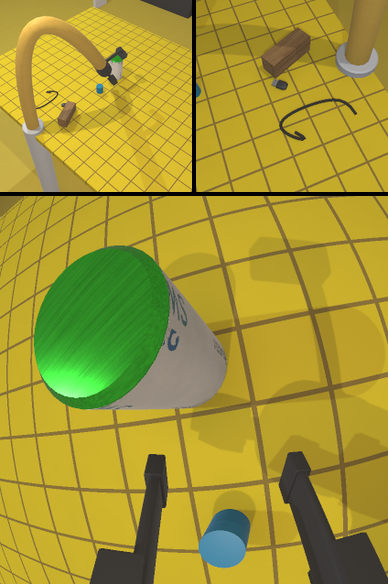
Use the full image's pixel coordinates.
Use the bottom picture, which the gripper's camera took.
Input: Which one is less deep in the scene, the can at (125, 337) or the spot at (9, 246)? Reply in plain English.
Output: Between the can at (125, 337) and the spot at (9, 246), the one more in the foreground is the can at (125, 337).
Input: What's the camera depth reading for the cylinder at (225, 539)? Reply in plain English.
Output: From the viewpoint of this photo, the cylinder at (225, 539) is 5.7 in away.
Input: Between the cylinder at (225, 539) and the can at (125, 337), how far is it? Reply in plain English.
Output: distance from the can at (125, 337) to the cylinder at (225, 539) is roughly 5.5 in
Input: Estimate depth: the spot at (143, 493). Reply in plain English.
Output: From the lens, the spot at (143, 493) is about 8.0 in away.
